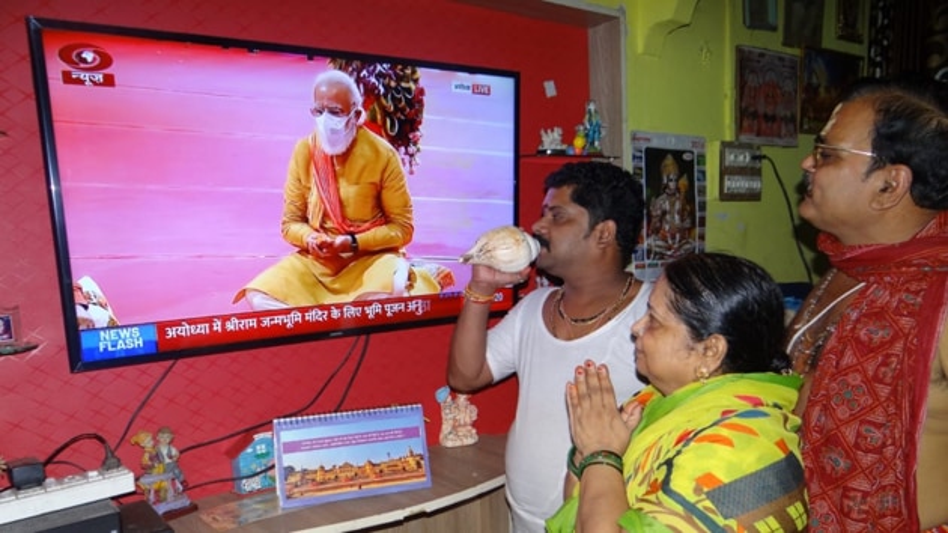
Input: Could you estimate how far the eyeglasses seen at (825, 148) is from the camera?
Output: 1.5 m
Input: Give the depth of the deity figurine seen at (161, 475) relative to the camera.
Output: 1.6 m
Input: Find the distance between the flat screen television seen at (226, 170) and the conch shell seen at (503, 249).
Output: 0.6 m
Input: Work out how far the flat screen television is from the camera's viewpoint.
Output: 1.7 m
Input: Give an estimate of the distance between the eyeglasses seen at (825, 148) and the deity figurine seen at (161, 475).
Output: 1.4 m
Input: How far is it from the spot at (271, 73) over to the spot at (258, 202)?
Output: 0.3 m
Input: The spot at (182, 133) is how far from the spot at (676, 307)?
Output: 1.0 m
Input: How much distance separates the camera from the spot at (676, 307)?
Output: 1.2 m
